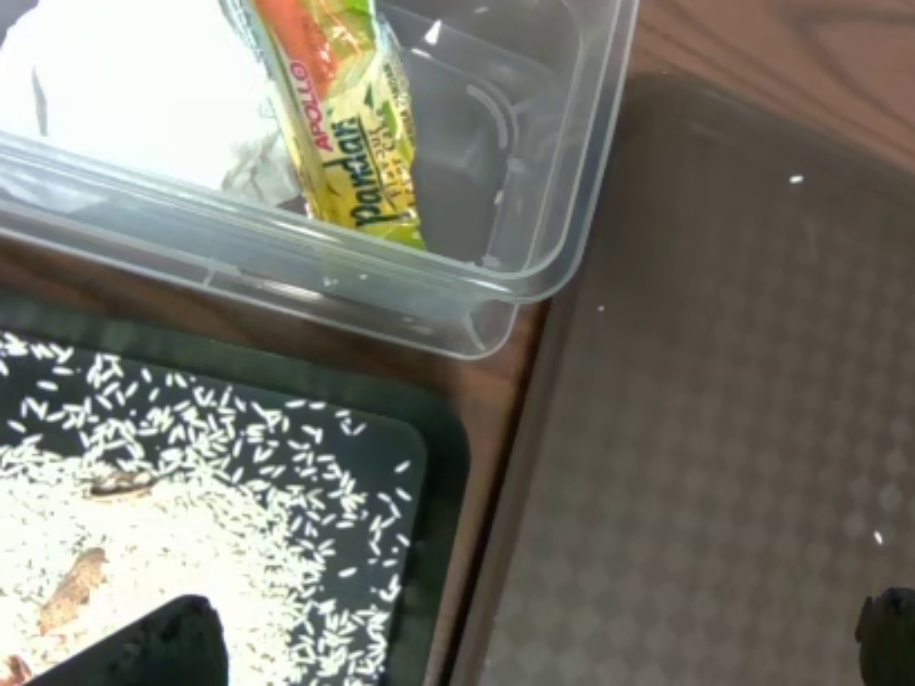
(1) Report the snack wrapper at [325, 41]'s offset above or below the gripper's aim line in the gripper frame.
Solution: 65 millimeters up
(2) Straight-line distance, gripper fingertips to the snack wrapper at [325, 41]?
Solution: about 240 millimeters
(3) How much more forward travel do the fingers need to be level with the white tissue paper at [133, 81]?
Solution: about 218 millimeters
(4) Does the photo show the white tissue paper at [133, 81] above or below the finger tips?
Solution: above
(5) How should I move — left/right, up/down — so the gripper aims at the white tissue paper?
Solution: 151 millimeters to the left / 52 millimeters up
